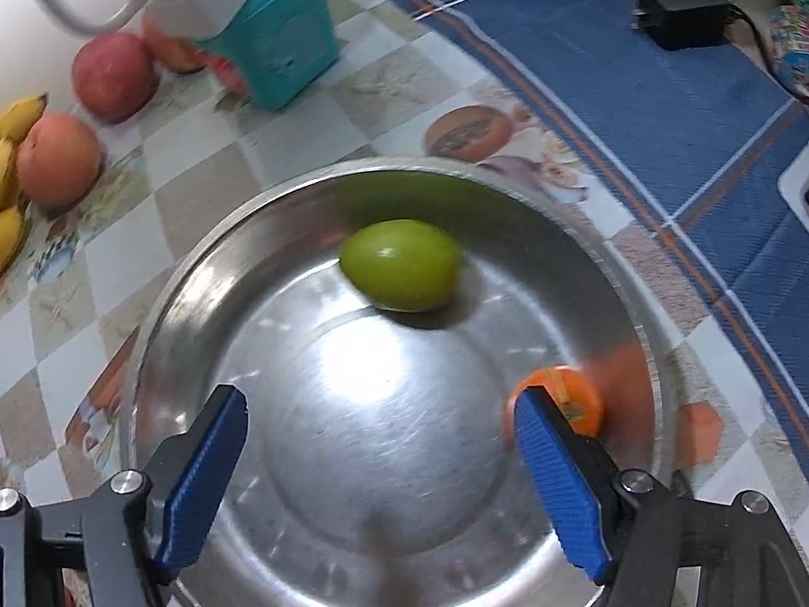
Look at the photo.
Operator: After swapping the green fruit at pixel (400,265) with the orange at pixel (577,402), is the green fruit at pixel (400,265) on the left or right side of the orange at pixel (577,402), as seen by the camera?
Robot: right
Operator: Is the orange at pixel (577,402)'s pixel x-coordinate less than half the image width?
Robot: no
